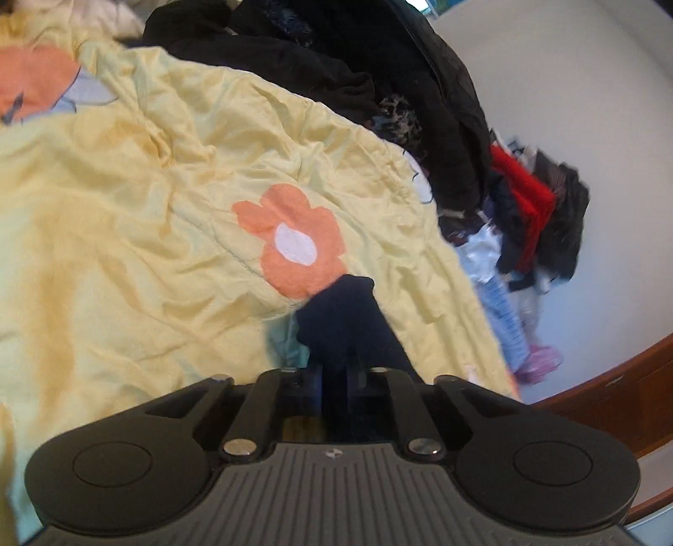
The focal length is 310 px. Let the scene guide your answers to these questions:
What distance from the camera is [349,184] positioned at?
0.879ft

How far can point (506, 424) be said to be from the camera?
6.1cm

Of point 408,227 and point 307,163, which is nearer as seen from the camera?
point 307,163

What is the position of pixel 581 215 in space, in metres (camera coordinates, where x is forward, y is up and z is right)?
(1.317, 0.352, 1.378)

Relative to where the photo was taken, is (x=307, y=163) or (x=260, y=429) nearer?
(x=260, y=429)

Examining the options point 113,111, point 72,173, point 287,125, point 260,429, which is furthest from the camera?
point 287,125

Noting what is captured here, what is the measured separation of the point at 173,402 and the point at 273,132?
0.207 metres

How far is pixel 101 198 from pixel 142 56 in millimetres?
134

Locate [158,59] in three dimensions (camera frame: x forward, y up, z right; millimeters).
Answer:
(157, 156, -124)

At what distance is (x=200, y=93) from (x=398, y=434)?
22.8 centimetres

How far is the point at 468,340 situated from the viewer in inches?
13.72

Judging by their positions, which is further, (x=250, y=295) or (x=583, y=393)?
(x=583, y=393)

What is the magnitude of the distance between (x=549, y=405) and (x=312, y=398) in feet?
7.729

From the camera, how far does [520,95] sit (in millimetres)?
1677

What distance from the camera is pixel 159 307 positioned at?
0.108m

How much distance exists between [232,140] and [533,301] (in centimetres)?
174.8

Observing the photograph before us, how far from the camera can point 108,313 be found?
9.0 cm

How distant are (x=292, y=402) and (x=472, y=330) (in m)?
0.348

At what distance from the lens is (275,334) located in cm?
14.6

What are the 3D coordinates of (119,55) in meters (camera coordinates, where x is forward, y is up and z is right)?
(0.136, 0.154, -0.147)

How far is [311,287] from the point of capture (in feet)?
0.590

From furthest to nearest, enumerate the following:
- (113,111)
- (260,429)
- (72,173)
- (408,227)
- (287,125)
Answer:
1. (408,227)
2. (287,125)
3. (113,111)
4. (72,173)
5. (260,429)

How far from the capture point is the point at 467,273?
0.580 meters
